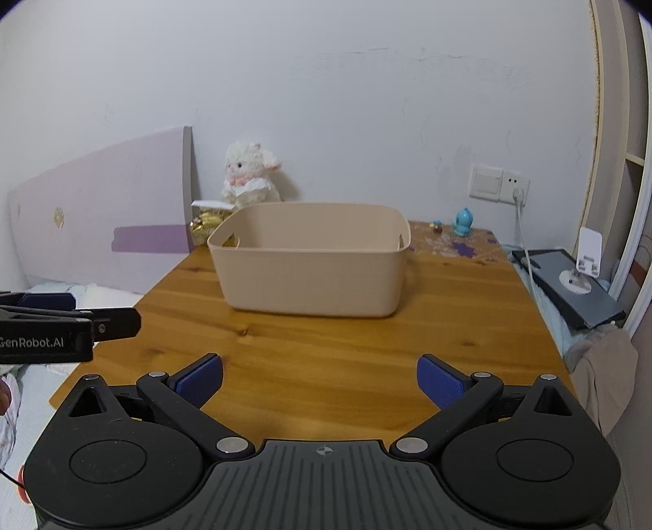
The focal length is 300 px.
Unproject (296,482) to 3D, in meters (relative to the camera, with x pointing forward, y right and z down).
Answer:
(0.047, -0.005, 0.035)

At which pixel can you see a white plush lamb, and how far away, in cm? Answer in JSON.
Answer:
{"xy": [249, 175], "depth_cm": 70.8}

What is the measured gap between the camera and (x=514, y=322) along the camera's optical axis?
42.9 centimetres

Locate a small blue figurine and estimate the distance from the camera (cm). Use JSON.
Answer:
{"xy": [463, 222], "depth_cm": 68.9}

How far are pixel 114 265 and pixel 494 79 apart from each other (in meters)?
1.361

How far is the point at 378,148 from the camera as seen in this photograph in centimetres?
71.5

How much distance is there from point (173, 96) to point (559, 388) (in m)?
1.029

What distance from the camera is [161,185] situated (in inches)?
31.37

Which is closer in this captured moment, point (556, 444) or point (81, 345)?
point (556, 444)

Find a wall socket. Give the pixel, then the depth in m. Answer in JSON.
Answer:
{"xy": [499, 184], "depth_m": 0.681}

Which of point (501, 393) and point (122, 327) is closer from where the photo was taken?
point (501, 393)

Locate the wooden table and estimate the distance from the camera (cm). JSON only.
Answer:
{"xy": [326, 359], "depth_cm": 39.2}

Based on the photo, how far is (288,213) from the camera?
1.874ft

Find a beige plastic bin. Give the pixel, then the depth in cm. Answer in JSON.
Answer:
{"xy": [314, 265], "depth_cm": 39.5}

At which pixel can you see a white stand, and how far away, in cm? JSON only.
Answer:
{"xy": [571, 281], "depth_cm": 57.0}

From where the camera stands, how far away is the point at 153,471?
4.4cm

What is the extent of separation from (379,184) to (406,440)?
0.783 m

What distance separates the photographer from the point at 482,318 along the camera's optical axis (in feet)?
1.453

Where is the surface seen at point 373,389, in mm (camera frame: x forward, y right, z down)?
(345, 60, 123)

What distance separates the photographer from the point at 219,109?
722 millimetres

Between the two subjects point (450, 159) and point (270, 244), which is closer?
point (270, 244)

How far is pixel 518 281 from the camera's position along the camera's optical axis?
53.0 centimetres

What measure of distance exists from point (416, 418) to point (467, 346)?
0.149 metres
